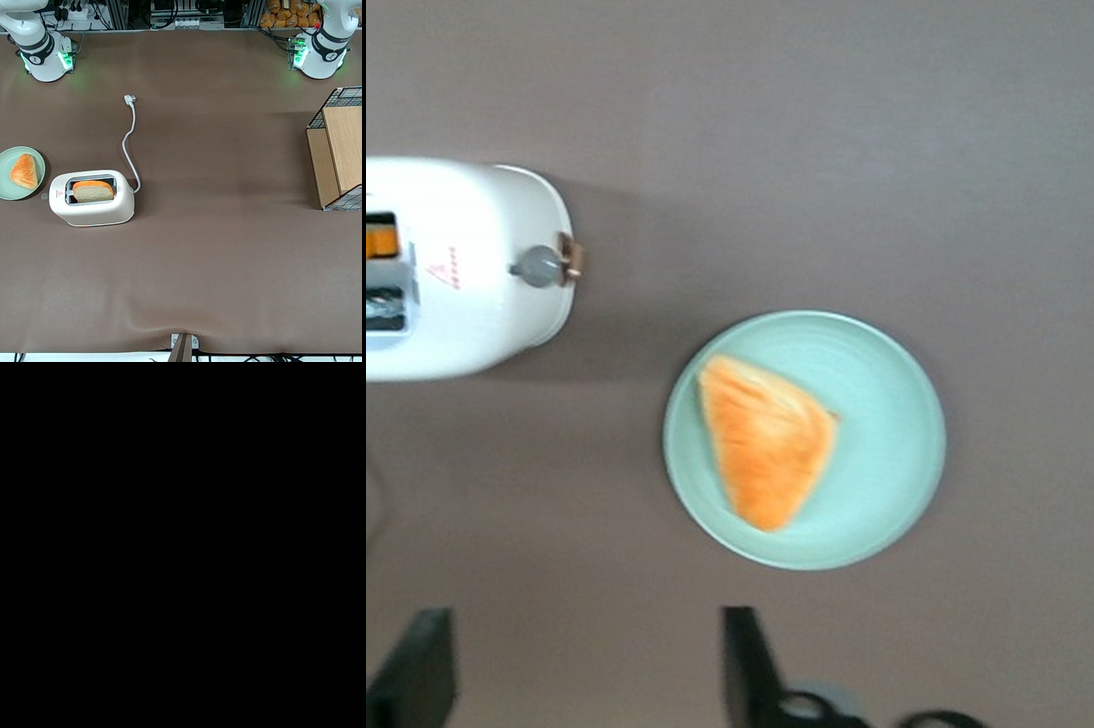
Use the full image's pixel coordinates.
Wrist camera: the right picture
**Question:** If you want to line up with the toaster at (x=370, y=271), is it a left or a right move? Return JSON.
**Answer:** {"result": "left"}

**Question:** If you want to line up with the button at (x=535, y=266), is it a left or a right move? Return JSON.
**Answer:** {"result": "left"}

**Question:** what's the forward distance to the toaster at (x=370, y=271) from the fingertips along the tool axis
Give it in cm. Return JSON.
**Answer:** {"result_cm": 26.9}

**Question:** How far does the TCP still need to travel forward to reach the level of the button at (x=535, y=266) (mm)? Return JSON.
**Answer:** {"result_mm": 267}

